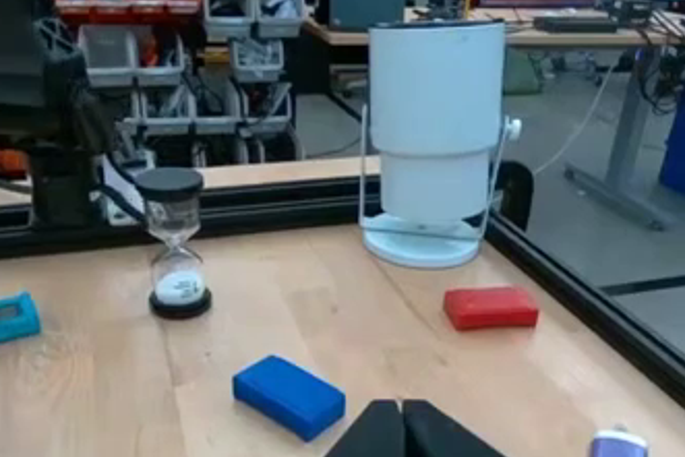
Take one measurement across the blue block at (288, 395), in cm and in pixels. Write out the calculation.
Real size ≈ 3.5 cm
Edges: (274, 419), (303, 371)
Size in the image = √((303 − 274)² + (419 − 371)²) = 56 px
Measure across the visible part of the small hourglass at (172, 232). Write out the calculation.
Real size ≈ 10.7 cm
Edges: (168, 167), (179, 318)
Size in the image = √((179 − 168)² + (318 − 167)²) = 151 px
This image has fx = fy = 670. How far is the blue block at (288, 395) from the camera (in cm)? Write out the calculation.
Depth = focal length × real size ÷ size in the image = 670 × 3.5 ÷ 56 = 41.9 cm
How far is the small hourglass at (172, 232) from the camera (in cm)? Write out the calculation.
Depth = focal length × real size ÷ size in the image = 670 × 10.7 ÷ 151 = 47.5 cm
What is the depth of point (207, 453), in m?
0.37
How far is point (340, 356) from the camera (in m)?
0.46
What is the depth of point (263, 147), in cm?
226.0
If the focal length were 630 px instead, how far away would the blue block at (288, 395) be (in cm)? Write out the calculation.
Depth = focal length × real size ÷ size in the image = 630 × 3.5 ÷ 56 = 39.4 cm
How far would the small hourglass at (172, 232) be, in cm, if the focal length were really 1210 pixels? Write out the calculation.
Depth = focal length × real size ÷ size in the image = 1210 × 10.7 ÷ 151 = 85.7 cm
